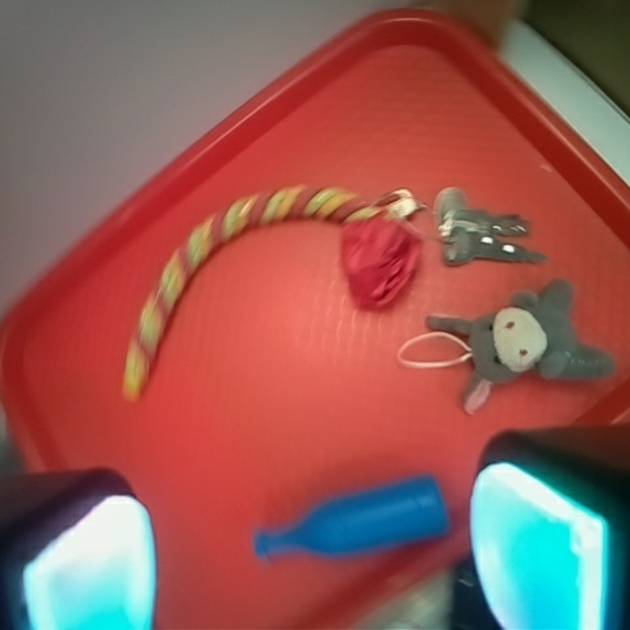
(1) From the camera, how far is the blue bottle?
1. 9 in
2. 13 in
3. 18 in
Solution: 1
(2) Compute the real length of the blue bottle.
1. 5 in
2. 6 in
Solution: 1
